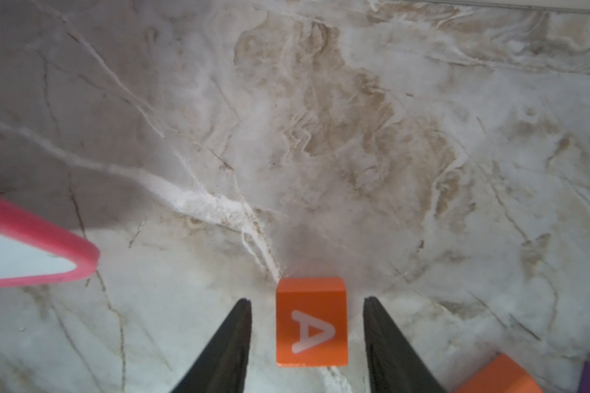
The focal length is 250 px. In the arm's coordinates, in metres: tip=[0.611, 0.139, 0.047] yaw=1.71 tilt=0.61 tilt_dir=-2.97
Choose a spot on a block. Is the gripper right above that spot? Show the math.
Block: pixel (311, 299)
Going straight down, the gripper lands at: (310, 303)
Gap right in the picture ≈ 0.001 m
Gap up in the picture ≈ 0.002 m
Picture right, in the arm's axes = (cos(yaw), sin(yaw)) = (cos(1.71), sin(1.71)) = (-0.139, 0.990)
Picture up, in the arm's axes = (-sin(yaw), cos(yaw)) = (-0.990, -0.139)
Move = gap right * picture right + gap up * picture up = 0.001 * (-0.139, 0.990) + 0.002 * (-0.990, -0.139) = (-0.002, 0.001) m
New position = tip + move = (0.611, 0.139) + (-0.002, 0.001) = (0.609, 0.140) m
Distance to move = sqrt((-0.002)^2 + 0.001^2) = 0.002 m
Lined up (within 0.02 m)? 0.002 < 0.02, so yes
